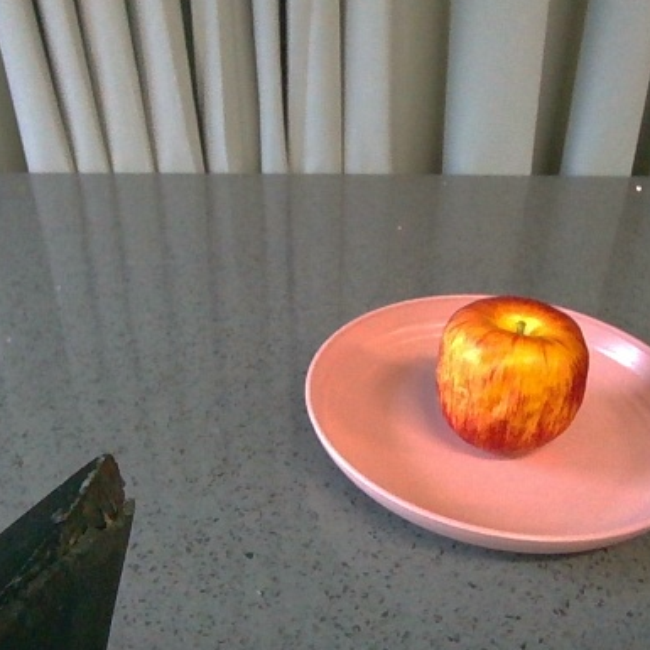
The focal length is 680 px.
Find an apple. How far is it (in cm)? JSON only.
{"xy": [510, 375], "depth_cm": 28.9}
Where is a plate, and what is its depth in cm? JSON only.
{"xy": [384, 431], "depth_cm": 34.0}
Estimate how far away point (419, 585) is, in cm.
26.3
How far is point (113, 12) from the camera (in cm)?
63.0
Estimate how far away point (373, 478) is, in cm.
30.2
